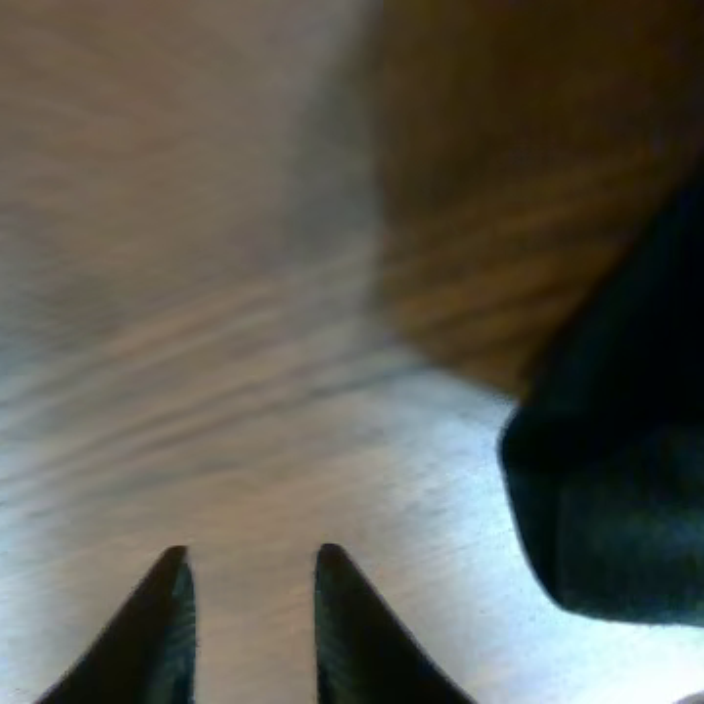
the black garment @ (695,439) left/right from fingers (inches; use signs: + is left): -3
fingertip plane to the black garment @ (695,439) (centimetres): 1
